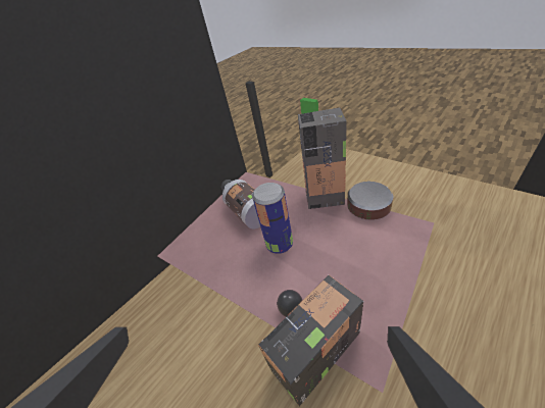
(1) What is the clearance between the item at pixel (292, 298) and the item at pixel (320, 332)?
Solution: about 21 mm
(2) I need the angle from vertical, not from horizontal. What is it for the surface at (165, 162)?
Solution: about 0 deg
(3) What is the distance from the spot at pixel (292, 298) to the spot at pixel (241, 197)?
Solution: about 229 mm
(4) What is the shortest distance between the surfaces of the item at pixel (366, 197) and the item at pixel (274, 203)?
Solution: about 131 mm
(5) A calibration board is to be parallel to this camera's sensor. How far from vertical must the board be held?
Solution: about 42 deg
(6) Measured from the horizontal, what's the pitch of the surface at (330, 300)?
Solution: about 0 deg
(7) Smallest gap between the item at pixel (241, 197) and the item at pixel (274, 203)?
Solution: about 36 mm
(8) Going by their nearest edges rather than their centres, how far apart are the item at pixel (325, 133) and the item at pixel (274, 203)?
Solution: about 80 mm
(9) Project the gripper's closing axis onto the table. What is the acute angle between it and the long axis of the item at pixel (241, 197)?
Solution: about 53 deg
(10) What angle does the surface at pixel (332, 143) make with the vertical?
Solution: about 0 deg
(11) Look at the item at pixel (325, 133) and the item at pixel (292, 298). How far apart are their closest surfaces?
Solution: about 203 mm
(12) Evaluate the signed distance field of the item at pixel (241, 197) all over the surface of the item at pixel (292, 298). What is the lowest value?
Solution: about 162 mm
